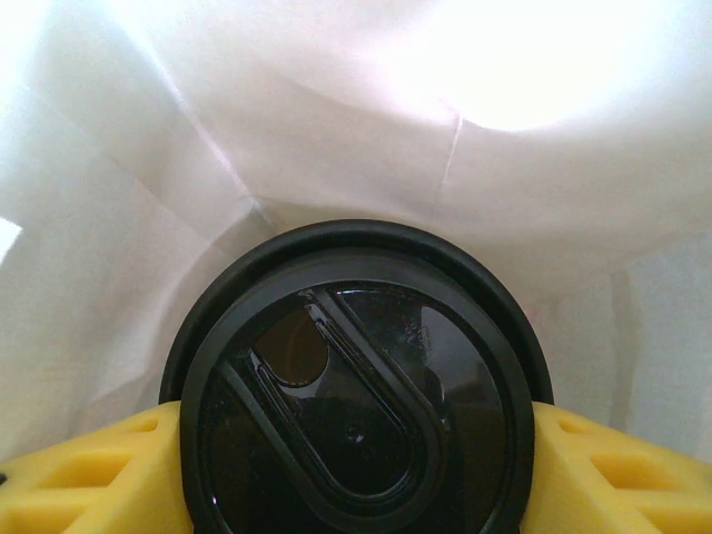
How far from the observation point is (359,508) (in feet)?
0.264

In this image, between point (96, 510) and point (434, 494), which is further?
point (434, 494)

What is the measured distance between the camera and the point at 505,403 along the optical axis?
8.2cm

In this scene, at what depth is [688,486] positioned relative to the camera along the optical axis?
0.063m

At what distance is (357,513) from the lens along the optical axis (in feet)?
0.263

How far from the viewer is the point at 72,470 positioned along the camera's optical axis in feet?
0.233

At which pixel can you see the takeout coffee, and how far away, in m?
(356, 378), 0.083 m

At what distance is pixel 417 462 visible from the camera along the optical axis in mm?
81

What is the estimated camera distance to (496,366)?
82 mm

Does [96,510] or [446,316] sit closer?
[96,510]

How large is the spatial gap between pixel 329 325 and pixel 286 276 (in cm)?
1.2

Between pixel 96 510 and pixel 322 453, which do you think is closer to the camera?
pixel 96 510

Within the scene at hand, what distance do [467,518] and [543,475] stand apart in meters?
0.016

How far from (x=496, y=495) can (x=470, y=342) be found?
29 mm

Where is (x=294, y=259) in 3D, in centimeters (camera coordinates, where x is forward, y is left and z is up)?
(8.8, 1.1, 0.2)

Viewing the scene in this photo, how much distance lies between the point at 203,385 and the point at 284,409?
0.016 meters

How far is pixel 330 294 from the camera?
0.270 feet

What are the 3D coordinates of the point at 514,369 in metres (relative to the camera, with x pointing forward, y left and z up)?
(0.082, -0.031, -0.019)
